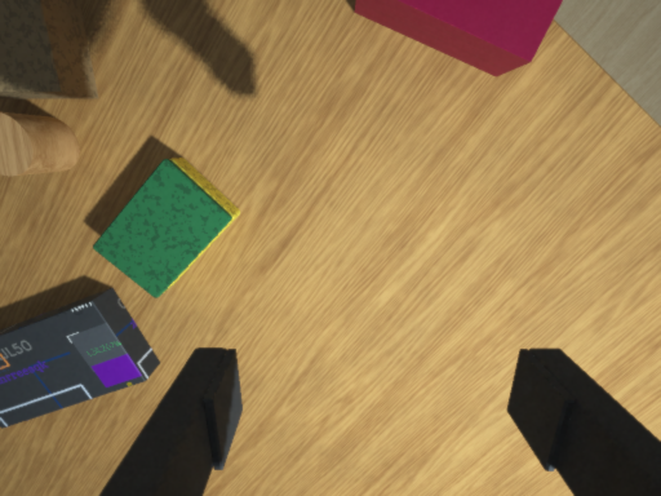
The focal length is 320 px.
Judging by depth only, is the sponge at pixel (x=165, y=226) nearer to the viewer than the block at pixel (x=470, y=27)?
No
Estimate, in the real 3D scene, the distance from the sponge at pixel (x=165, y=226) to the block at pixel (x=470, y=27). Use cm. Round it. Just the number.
23
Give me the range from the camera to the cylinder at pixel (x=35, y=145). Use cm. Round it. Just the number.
21
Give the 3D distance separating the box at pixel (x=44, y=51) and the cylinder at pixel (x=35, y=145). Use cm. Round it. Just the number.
6
